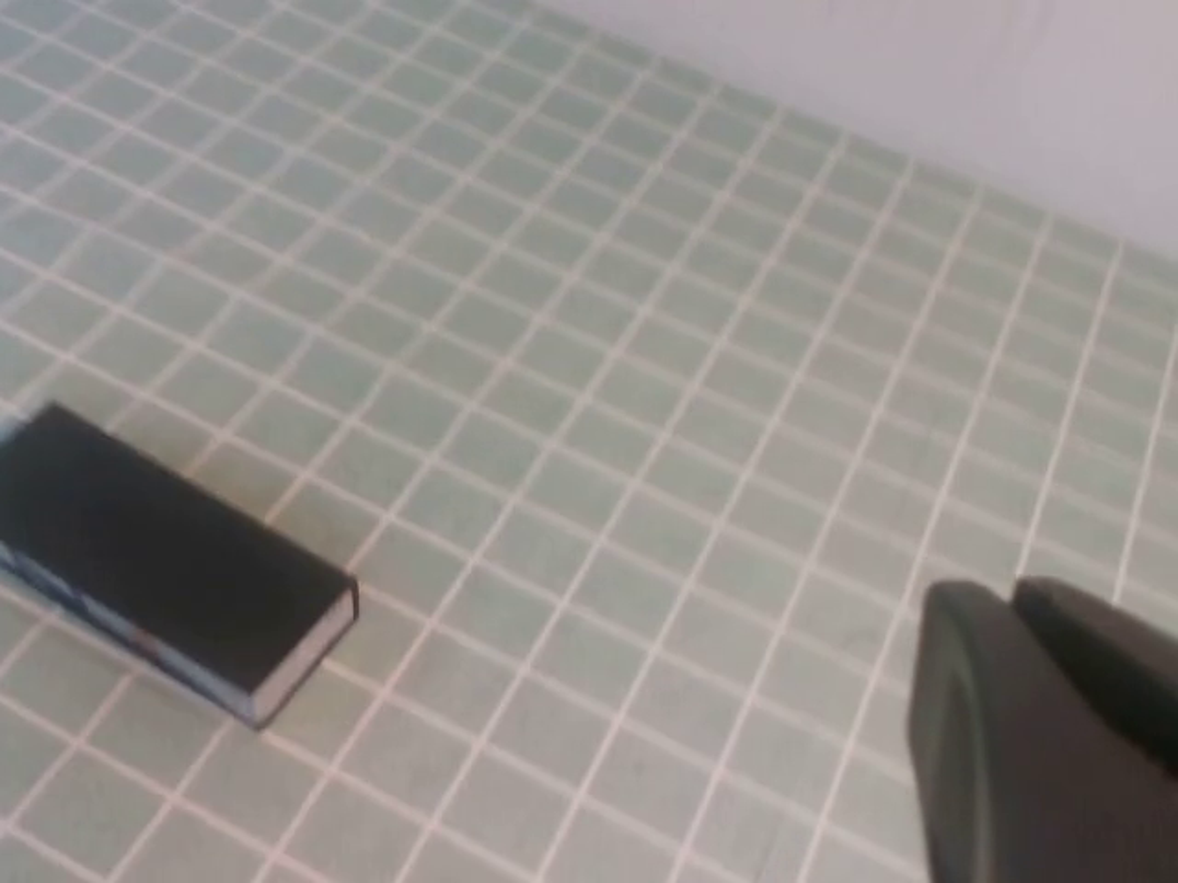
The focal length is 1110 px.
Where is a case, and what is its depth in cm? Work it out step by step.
Position in the image: (157, 552)
Endpoints: (108, 637), (198, 487)
Apparent span = sqrt((198 - 108)^2 + (637 - 487)^2) = 175 px
Real span ≈ 7.3 cm
Depth = focal length * real span / apparent span = 1110 * 7.3 / 175 = 46.3 cm
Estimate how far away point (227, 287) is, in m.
0.627
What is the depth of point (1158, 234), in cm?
71.8
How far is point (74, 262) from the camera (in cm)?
62.6
